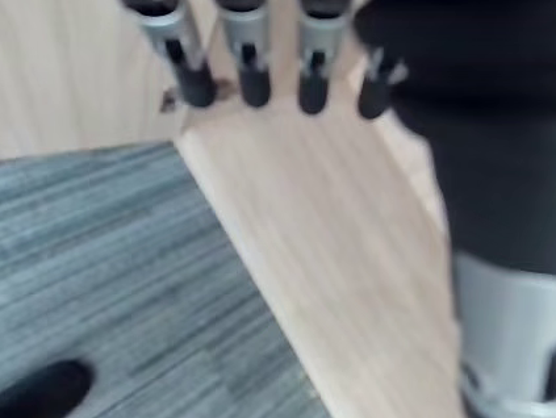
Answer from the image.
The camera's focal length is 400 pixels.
(1) What distance separates the spot at pixel (11, 233) from the camera, in inches?
Solution: 21.6
(2) what is distance between the spot at pixel (117, 141) and the spot at pixel (397, 260)
I need it in inches.
Solution: 18.7
(3) Looking at this photo, what's the depth of the spot at pixel (397, 260), in inches?
Solution: 26.6
(4) Looking at this photo, what's the depth of the spot at pixel (275, 299), in inches?
Solution: 24.0
(5) How far does the camera sit from the spot at pixel (21, 53), in inches?
Solution: 13.7
(6) 20 inches — is the spot at pixel (195, 306) closer than that to the camera? (yes/no)
Solution: no
